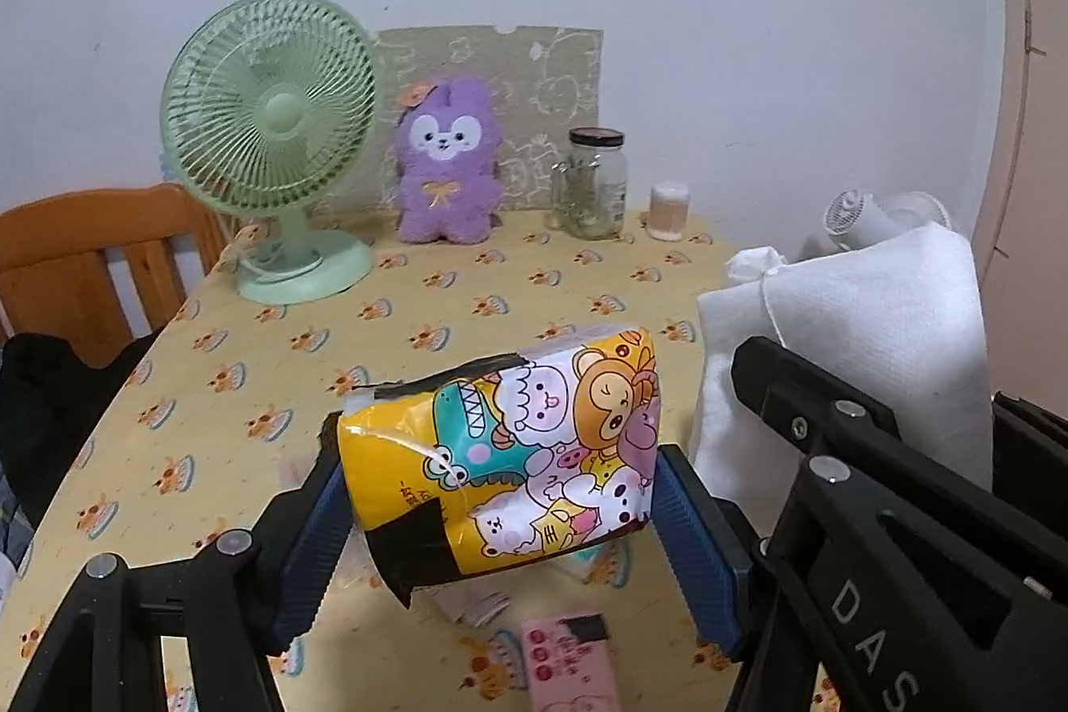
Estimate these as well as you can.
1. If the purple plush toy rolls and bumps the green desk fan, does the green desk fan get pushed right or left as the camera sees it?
Left
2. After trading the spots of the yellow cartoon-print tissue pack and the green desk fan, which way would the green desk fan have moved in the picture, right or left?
Right
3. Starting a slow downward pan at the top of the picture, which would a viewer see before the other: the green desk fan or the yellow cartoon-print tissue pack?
The green desk fan
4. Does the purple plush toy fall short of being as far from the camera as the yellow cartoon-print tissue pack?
No
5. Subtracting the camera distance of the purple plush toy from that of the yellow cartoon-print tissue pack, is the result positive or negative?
Negative
